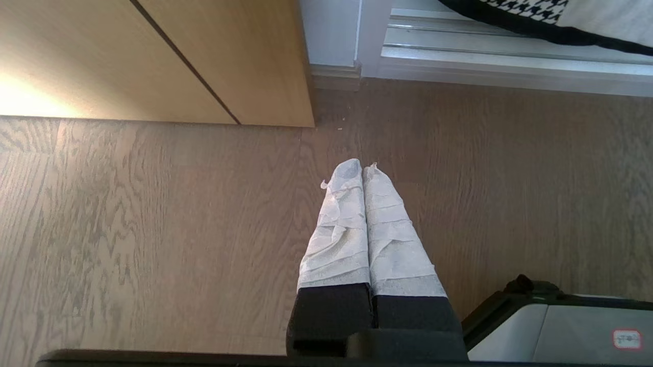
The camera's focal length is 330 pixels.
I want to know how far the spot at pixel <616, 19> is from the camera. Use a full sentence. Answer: From the lens, the spot at pixel <616, 19> is about 521 mm away.
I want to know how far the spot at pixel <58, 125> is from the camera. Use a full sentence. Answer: From the lens, the spot at pixel <58, 125> is about 705 mm away.
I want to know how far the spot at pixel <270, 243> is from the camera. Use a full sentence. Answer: From the lens, the spot at pixel <270, 243> is about 672 mm away.
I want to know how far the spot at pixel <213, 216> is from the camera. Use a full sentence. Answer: From the lens, the spot at pixel <213, 216> is about 679 mm away.
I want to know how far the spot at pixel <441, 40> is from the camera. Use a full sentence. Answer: From the lens, the spot at pixel <441, 40> is about 653 mm away.
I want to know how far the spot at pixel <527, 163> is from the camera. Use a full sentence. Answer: From the lens, the spot at pixel <527, 163> is about 691 mm away.
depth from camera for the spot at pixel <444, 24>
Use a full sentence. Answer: Relative to the camera, the spot at pixel <444, 24> sits at a depth of 659 mm.
